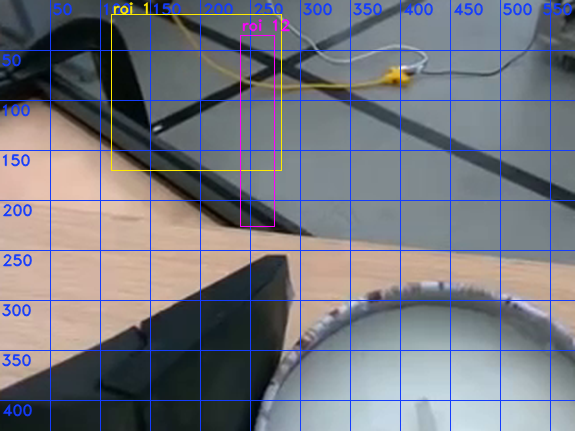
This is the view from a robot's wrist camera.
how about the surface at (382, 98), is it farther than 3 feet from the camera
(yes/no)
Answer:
Yes.
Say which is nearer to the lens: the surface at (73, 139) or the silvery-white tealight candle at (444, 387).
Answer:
The silvery-white tealight candle at (444, 387).
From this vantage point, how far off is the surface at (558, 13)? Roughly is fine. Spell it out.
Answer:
Seven feet.
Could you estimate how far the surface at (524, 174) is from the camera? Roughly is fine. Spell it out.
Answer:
Six feet.
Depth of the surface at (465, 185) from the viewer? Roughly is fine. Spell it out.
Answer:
Six feet.
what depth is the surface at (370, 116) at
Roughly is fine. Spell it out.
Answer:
Seven feet.
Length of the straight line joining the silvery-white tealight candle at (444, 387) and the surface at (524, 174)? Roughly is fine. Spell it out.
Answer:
Six feet.
